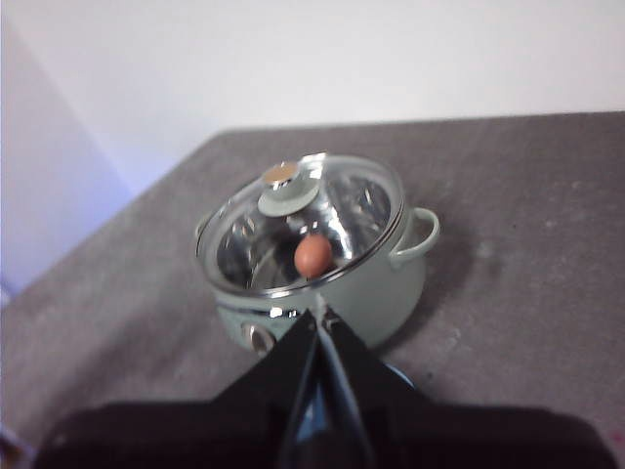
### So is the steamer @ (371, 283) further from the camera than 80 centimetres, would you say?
no

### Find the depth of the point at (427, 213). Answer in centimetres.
roughly 47.1 centimetres

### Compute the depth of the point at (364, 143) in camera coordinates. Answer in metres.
roughly 0.859 metres

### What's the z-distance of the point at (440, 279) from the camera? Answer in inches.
roughly 21.2 inches

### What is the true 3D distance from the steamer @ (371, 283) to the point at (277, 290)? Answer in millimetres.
roughly 89 millimetres

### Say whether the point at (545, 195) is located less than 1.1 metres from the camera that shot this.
yes

